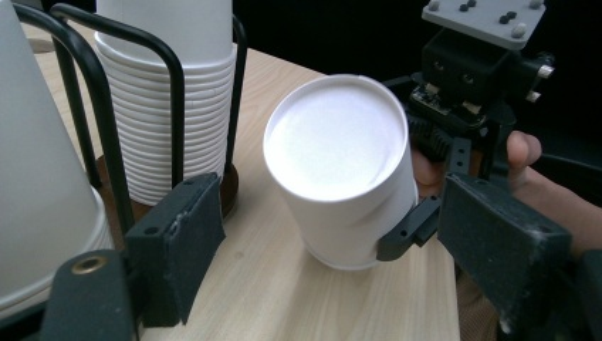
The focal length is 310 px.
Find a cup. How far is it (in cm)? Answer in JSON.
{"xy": [337, 155], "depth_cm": 11.2}
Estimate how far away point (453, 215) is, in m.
0.09
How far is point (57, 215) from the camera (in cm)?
11.0
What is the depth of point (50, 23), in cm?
10.6
